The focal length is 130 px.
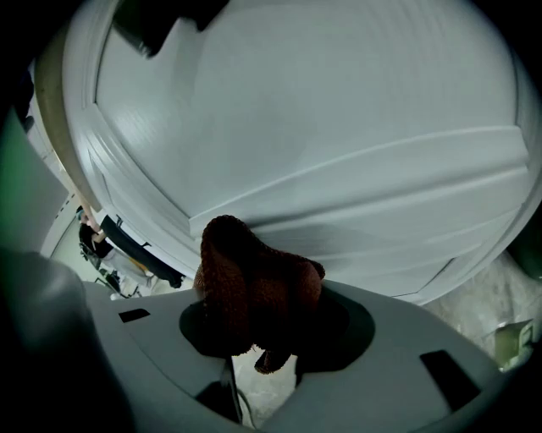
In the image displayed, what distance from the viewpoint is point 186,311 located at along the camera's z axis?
0.176ft

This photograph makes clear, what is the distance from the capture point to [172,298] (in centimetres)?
6.2
